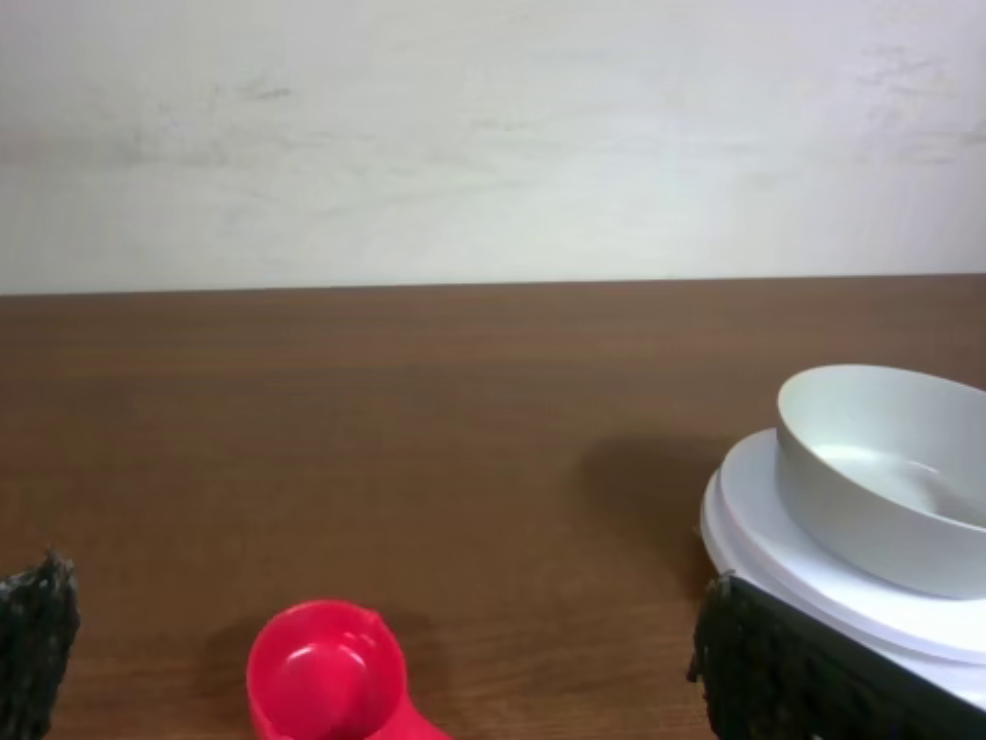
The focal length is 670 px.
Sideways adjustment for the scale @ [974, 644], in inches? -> Close to 8.7 inches right.
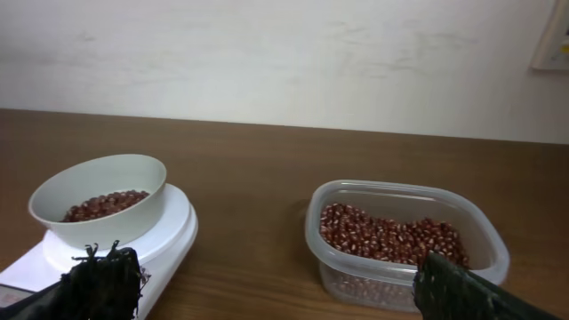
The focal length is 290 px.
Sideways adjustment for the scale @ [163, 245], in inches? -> Close to 4.6 inches left.
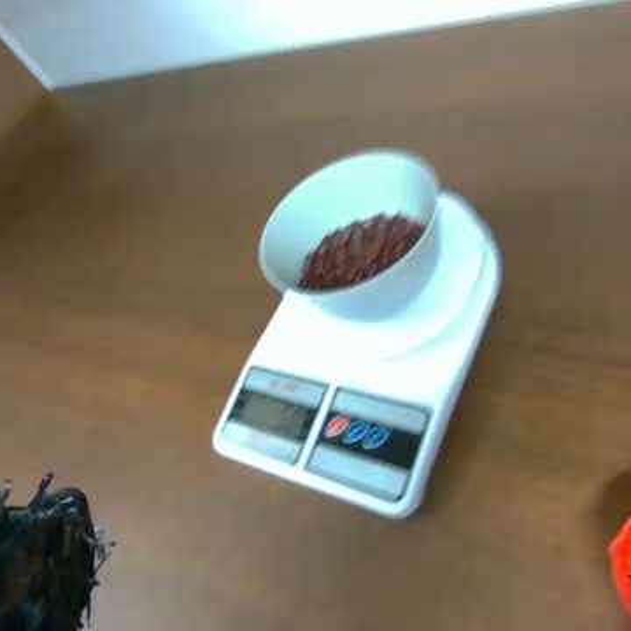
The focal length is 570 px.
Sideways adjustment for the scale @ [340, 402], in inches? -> Close to 0.9 inches left.
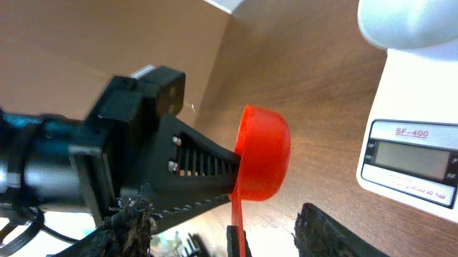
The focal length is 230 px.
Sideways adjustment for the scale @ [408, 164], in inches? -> Close to 5.5 inches right.
